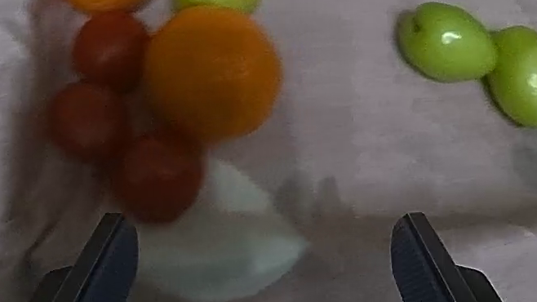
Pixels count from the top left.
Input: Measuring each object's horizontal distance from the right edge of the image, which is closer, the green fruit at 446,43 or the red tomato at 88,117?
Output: the green fruit
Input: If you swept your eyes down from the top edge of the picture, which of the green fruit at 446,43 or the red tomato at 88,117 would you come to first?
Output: the green fruit
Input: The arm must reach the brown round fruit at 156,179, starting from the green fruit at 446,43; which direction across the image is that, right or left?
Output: left
